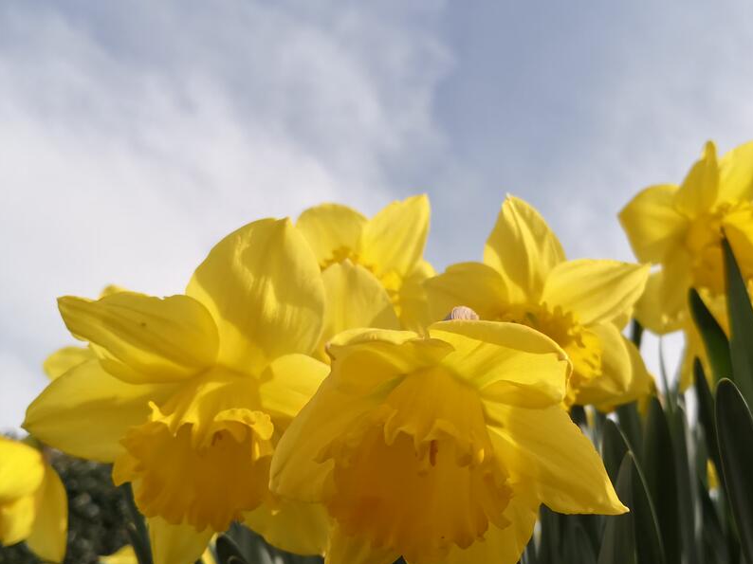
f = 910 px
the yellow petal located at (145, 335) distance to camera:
25.0 cm
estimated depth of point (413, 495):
22.6 cm
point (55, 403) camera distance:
26.1 cm
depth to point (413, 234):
38.2 cm
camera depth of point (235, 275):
25.6 cm
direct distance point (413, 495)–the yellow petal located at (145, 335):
8.8 cm
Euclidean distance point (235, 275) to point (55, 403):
6.5 cm
